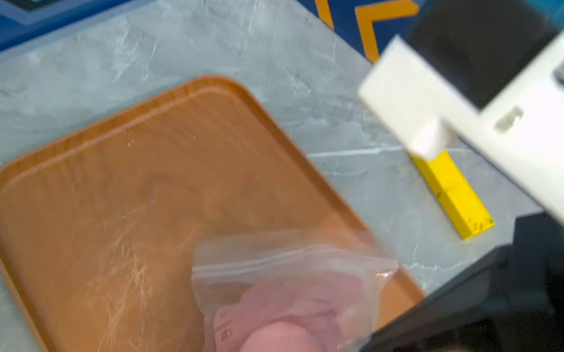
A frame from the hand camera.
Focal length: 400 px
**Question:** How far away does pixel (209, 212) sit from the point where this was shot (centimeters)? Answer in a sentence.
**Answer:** The camera sees pixel (209, 212) at a depth of 29.5cm.

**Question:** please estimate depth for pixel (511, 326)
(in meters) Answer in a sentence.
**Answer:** Pixel (511, 326) sits 0.113m from the camera.

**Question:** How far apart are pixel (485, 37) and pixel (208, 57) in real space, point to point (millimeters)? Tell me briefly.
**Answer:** Straight-line distance, pixel (485, 37) to pixel (208, 57): 309mm.

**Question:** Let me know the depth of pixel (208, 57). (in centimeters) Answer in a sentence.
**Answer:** The range from the camera to pixel (208, 57) is 37.7cm.

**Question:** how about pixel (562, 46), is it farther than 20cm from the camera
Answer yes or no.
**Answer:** no

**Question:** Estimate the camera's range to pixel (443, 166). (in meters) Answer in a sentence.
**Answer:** In this image, the depth of pixel (443, 166) is roughly 0.370m.

